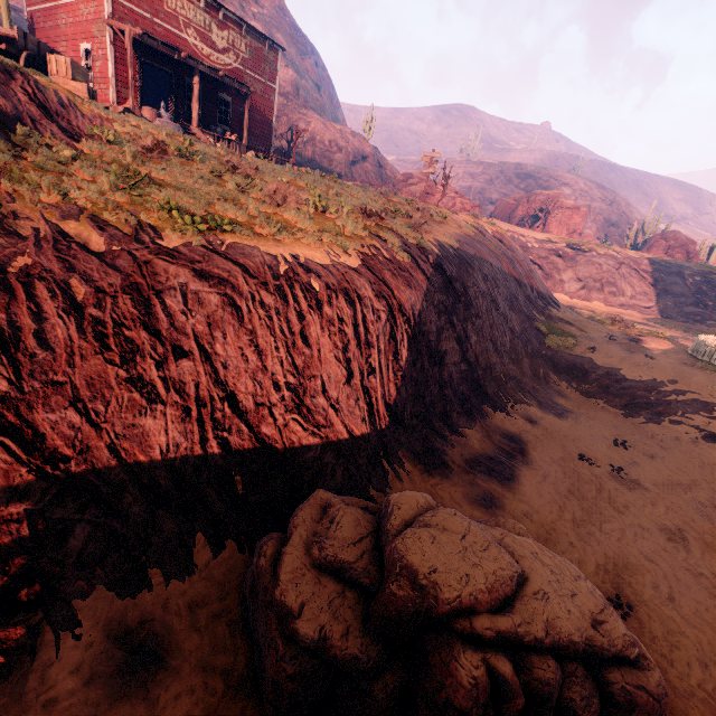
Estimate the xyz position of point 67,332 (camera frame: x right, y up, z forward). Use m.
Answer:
(-4.44, 0.39, 5.48)

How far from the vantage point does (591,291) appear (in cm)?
3272

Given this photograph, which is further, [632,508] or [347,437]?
[632,508]

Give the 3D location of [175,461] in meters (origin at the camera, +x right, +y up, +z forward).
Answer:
(-3.08, -1.74, 6.02)

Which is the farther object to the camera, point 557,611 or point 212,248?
point 212,248

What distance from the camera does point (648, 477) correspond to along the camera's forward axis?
10.8m

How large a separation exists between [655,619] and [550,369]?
11.6 metres

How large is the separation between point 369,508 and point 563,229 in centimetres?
4825

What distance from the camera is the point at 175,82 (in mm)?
18203

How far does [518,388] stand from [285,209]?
35.3ft

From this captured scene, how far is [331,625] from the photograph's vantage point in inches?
160

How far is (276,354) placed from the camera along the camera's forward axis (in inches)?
286

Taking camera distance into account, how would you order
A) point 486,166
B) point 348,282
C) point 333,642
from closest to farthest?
point 333,642 → point 348,282 → point 486,166

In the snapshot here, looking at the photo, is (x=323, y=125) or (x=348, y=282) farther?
(x=323, y=125)

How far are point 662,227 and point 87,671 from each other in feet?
340

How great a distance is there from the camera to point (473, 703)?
353 centimetres

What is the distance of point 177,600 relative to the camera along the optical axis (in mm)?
5172

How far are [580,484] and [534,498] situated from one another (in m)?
1.93

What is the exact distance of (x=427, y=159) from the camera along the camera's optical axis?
2370 centimetres

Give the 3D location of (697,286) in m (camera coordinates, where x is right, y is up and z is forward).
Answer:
(31.71, 6.64, 33.44)

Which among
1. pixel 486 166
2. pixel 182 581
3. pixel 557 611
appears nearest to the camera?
pixel 557 611

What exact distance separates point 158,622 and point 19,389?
12.2ft

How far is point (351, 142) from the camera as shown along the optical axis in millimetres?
40688
